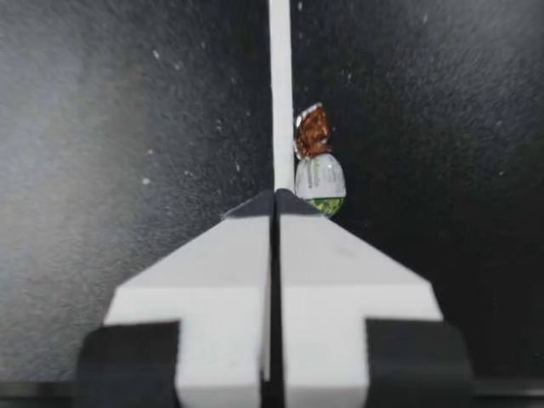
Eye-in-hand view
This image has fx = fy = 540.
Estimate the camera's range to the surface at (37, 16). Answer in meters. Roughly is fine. Roughly 0.24 meters
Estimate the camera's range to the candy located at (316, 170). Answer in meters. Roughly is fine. Roughly 0.22 meters
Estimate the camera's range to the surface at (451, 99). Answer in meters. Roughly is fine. Roughly 0.23 meters
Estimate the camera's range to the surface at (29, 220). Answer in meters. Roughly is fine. Roughly 0.23 meters
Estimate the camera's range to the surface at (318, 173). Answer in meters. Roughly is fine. Roughly 0.22 meters
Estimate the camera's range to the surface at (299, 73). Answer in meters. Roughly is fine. Roughly 0.23 meters
